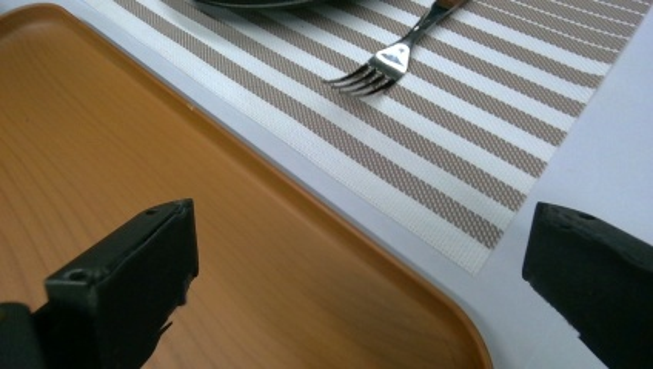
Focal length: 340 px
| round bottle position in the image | no round bottle in this image |
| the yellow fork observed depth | not in this picture |
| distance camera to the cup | not in this picture |
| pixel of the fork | 381,65 |
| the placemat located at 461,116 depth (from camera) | 18.2cm |
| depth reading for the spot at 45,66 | 23.0cm |
